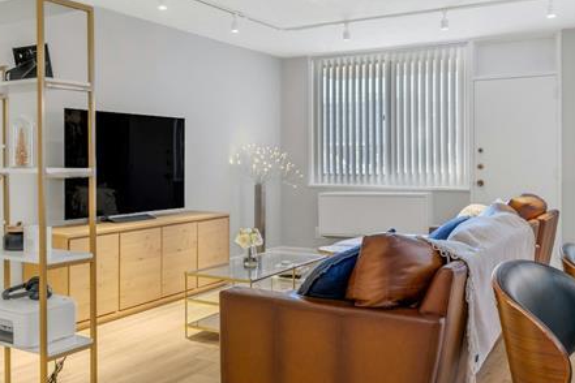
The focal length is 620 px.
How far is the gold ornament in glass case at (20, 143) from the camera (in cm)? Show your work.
Edge pixels: (23, 118), (22, 168)
Actual size ≈ 22.7 cm
Size in the image = √((23 − 22)² + (168 − 118)²) = 50 px
Distance = focal length × actual size / size in the image = 620 × 22.7 / 50 = 281.5 cm
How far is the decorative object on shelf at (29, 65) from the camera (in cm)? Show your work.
Edge pixels: (6, 74), (53, 74)
Actual size ≈ 20.2 cm
Size in the image = 53 − 6 = 47 px
Distance = focal length × actual size / size in the image = 620 × 20.2 / 47 = 266.5 cm
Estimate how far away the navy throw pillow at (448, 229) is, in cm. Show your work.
Edge pixels: (430, 239), (469, 216)
Actual size ≈ 28.7 cm
Size in the image = √((469 − 430)² + (239 − 216)²) = 45 px
Distance = focal length × actual size / size in the image = 620 × 28.7 / 45 = 395.4 cm
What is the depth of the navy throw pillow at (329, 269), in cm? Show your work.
Edge pixels: (349, 247), (332, 301)
Actual size ≈ 26.5 cm
Size in the image = √((349 − 332)² + (301 − 247)²) = 57 px
Distance = focal length × actual size / size in the image = 620 × 26.5 / 57 = 288.2 cm
